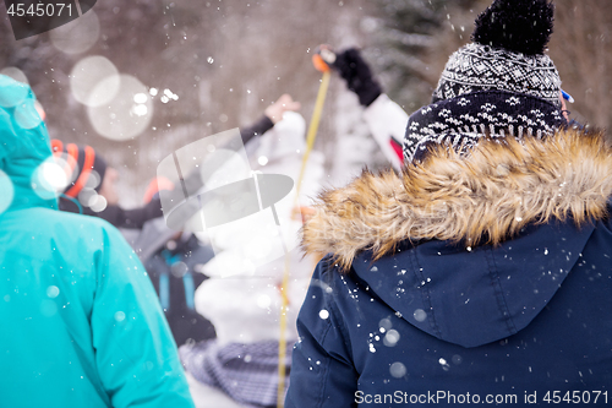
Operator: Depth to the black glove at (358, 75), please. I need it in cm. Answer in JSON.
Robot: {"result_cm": 138.9}
